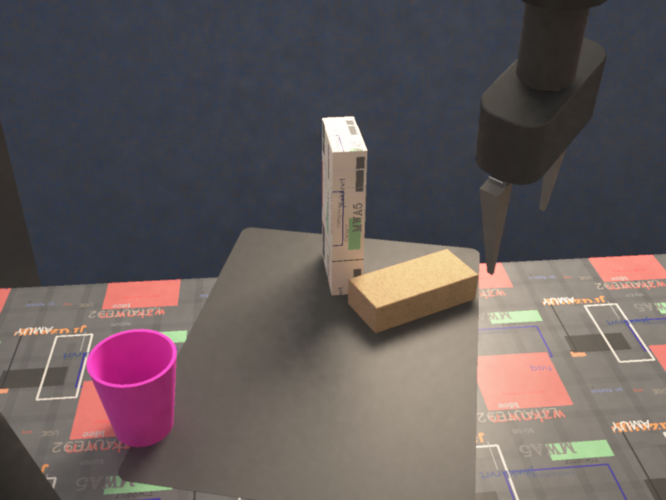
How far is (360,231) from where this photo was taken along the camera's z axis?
0.824 meters

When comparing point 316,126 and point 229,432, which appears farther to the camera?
point 316,126

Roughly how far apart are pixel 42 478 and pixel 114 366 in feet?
1.752

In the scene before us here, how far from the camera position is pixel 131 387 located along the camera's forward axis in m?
0.623

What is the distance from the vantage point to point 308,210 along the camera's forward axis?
1.258 metres

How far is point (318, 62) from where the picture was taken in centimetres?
112.3

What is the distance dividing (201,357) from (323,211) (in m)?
0.228

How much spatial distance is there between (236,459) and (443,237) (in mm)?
734

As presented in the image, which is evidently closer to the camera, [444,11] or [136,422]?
[136,422]

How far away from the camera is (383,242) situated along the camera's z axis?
0.960 meters

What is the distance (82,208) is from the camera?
1.215m

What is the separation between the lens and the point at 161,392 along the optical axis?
647 mm

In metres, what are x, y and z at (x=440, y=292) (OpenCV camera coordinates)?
(0.117, 0.046, 0.828)

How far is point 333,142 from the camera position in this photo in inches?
30.97

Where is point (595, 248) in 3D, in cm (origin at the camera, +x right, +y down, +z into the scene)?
(46.8, -0.2, 136.0)

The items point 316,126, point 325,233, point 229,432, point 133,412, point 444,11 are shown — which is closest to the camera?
point 133,412

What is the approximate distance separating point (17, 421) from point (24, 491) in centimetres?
60.0
